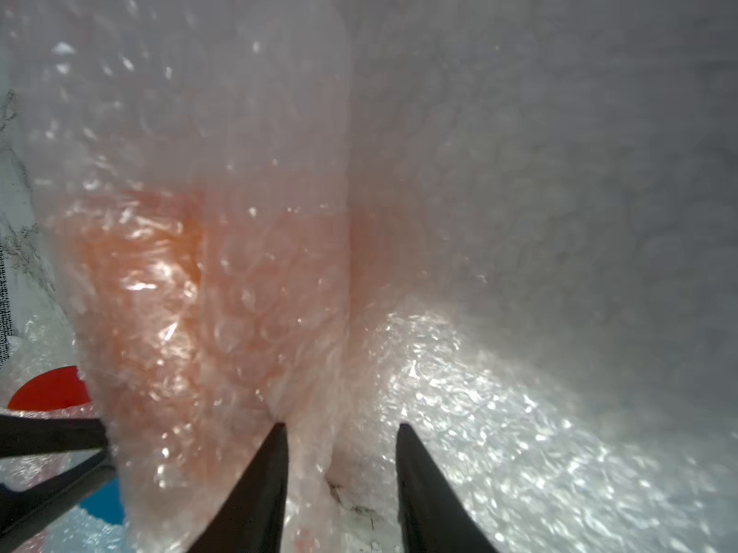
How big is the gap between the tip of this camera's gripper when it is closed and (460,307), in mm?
67

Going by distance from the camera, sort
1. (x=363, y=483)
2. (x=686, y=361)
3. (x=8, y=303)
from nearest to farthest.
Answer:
(x=686, y=361) → (x=363, y=483) → (x=8, y=303)

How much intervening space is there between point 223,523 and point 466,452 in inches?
4.24

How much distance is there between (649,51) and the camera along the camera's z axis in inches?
3.76

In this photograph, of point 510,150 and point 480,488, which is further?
point 480,488

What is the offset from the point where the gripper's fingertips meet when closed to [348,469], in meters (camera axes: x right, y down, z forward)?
(-0.004, 0.048, 0.072)

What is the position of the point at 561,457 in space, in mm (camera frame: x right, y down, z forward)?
(70, 62, 122)

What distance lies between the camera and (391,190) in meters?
0.135

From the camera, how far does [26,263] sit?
1.154ft

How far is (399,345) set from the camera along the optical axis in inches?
5.69

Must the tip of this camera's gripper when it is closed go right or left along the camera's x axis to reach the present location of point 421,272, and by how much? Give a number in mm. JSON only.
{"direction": "right", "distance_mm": 30}

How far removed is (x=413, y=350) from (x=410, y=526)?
6.7cm

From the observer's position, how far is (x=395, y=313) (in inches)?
5.64

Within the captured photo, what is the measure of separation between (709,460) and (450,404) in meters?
0.076

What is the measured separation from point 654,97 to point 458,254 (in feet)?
0.228

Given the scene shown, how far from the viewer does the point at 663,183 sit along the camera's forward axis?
9.8 cm

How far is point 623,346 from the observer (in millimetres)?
109

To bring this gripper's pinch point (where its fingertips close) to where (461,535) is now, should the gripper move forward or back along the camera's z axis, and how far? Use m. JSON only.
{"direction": "back", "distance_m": 0.036}

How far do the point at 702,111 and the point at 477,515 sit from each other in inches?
6.00

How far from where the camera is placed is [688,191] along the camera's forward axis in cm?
9.7

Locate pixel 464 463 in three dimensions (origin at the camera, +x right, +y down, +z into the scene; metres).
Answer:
(0.040, 0.075, 0.139)

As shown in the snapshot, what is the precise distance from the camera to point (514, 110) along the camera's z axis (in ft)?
0.364

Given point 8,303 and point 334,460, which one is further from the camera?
point 8,303

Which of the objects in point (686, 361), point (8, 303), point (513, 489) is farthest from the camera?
point (8, 303)

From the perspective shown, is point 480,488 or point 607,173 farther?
point 480,488

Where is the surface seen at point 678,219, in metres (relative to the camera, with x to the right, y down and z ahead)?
(0.090, -0.016, 0.098)
